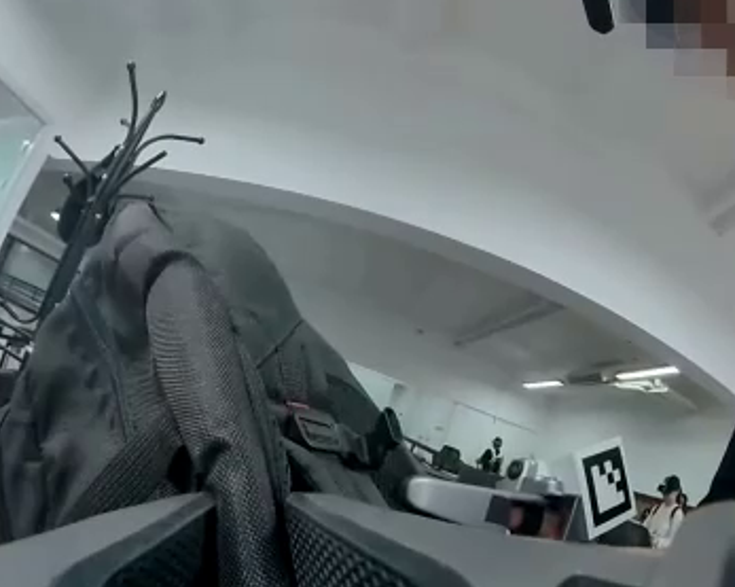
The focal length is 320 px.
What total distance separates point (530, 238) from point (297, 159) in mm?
1375

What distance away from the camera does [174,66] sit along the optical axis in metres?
2.034

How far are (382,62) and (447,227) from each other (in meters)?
1.393

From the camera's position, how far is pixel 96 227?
0.555 meters

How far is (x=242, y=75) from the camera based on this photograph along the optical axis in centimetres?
204.7

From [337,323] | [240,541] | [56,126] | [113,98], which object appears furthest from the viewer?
[337,323]

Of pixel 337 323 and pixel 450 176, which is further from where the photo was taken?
pixel 337 323

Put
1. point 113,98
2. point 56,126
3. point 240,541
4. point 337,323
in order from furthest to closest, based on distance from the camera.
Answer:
point 337,323, point 113,98, point 56,126, point 240,541

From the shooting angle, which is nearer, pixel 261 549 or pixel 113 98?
pixel 261 549

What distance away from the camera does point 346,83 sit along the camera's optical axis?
2.092m

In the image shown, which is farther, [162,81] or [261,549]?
[162,81]

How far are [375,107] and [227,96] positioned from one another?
1.016 metres

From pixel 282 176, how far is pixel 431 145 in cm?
91.6

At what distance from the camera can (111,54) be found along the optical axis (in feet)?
6.060

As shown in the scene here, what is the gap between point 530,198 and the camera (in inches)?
76.87

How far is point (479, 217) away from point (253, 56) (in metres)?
1.995

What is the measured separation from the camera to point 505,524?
0.204 metres

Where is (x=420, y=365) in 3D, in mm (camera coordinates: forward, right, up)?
(5666, 942, -1221)

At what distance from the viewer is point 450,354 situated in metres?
5.829

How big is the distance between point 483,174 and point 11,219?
3240 millimetres

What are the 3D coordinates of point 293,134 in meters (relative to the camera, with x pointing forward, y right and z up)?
(1.893, -0.405, 0.997)

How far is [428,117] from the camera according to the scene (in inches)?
81.18

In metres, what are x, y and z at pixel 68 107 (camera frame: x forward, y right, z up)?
(1.656, -2.171, 1.632)
